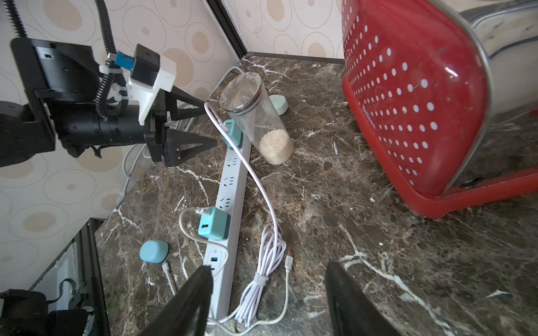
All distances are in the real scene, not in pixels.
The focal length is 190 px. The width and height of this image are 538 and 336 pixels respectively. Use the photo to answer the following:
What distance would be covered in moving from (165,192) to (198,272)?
18.56 inches

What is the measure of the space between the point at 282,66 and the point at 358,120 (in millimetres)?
308

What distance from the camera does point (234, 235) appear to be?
1.072ft

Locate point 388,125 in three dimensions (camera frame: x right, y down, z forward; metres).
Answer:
(0.141, -0.045, 0.220)

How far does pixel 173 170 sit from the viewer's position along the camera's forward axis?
0.522 metres

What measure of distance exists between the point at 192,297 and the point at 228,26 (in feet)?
2.464

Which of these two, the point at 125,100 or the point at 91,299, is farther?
the point at 91,299

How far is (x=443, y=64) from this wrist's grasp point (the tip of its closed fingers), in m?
0.168

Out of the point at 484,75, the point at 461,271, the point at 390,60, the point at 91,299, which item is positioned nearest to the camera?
the point at 484,75

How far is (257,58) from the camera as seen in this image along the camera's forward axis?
61.0cm

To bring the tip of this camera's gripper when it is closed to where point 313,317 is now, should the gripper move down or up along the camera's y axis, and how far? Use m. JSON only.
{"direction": "down", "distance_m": 0.129}

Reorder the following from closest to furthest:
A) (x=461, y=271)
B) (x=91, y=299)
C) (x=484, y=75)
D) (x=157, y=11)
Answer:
1. (x=484, y=75)
2. (x=461, y=271)
3. (x=91, y=299)
4. (x=157, y=11)

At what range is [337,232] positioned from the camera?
274mm

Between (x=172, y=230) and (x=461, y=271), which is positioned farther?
(x=172, y=230)

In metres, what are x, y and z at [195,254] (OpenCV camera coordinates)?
(-0.141, 0.157, 0.364)

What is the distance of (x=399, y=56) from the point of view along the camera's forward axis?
16.0 cm

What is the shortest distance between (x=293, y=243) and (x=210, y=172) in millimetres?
255

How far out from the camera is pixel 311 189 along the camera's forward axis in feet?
1.052

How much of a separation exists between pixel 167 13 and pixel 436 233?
758 mm

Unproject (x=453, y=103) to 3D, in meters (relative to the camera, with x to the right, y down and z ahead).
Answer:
(0.127, -0.041, 0.129)

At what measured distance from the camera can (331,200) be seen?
29.9cm

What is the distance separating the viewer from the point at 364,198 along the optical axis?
279 mm

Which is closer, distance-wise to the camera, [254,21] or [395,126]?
[395,126]

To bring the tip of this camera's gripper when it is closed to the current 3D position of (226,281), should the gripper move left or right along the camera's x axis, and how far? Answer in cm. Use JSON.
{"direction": "left", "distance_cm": 6.6}

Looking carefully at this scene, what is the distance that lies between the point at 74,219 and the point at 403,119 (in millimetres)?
838

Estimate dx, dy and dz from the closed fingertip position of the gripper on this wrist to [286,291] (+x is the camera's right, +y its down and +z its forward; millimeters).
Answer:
(25, 113, 169)

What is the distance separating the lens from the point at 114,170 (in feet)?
1.944
